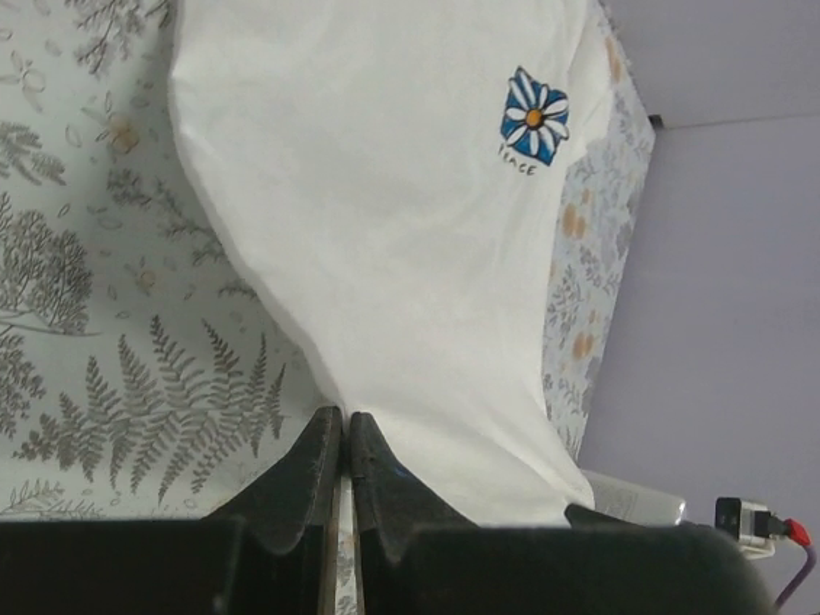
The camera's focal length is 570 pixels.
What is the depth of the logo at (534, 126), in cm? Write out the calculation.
True size ≈ 7.1 cm
Endpoints: (529, 157), (543, 84)
Apparent size = sqrt((543 - 529)^2 + (157 - 84)^2) = 74 px
Distance from the camera = focal length * true size / apparent size = 570 * 7.1 / 74 = 54.7 cm
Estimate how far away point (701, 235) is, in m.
0.829
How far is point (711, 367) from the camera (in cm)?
78.9
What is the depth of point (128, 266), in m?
0.270
